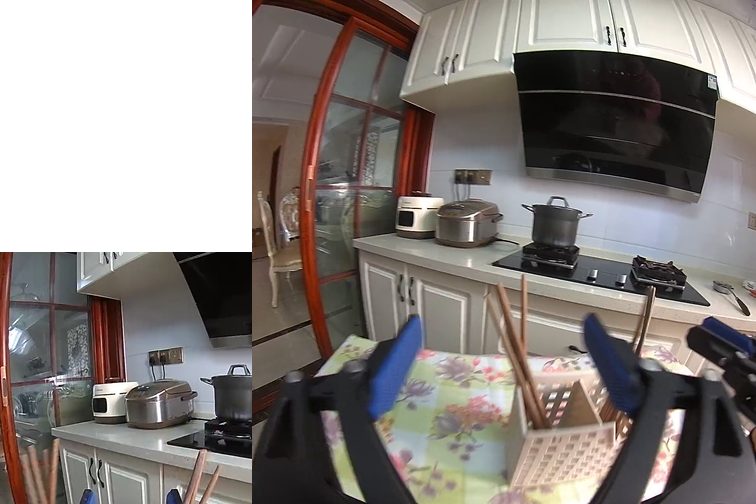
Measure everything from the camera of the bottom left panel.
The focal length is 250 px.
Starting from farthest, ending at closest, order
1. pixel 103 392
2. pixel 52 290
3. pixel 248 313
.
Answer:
1. pixel 52 290
2. pixel 103 392
3. pixel 248 313

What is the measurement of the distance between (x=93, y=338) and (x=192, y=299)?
29.22 inches

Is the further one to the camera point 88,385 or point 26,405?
point 88,385

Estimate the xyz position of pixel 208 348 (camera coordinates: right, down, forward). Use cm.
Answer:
(43.1, -17.0, 127.3)

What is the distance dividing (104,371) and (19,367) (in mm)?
602

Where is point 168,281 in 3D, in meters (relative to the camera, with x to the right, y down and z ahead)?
(0.243, -0.593, 1.408)

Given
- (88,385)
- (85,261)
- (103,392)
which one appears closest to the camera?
(103,392)

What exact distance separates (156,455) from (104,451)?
31.5 centimetres

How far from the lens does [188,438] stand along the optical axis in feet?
2.854

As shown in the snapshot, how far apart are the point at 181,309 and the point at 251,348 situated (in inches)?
18.73

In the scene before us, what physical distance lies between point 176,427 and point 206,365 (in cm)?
40.3

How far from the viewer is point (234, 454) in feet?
2.092

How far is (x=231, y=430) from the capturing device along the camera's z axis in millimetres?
808

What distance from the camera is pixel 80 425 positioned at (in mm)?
1402

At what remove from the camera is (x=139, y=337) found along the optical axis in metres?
1.663

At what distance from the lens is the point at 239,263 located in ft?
2.783

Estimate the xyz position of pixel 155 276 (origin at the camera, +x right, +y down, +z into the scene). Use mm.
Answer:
(163, -591, 1348)

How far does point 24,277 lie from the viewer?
57.61 inches

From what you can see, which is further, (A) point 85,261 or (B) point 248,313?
(A) point 85,261

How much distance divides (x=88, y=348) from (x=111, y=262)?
67.5cm

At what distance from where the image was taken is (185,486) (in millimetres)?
705

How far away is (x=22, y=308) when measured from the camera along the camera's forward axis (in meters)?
1.444

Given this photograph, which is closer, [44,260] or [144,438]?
[144,438]
